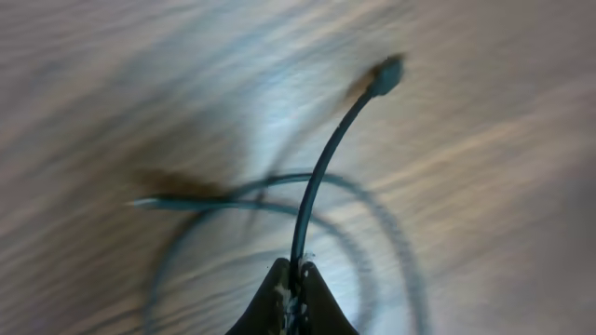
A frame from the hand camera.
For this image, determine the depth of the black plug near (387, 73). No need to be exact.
17 centimetres.
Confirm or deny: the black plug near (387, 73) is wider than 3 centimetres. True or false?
False.
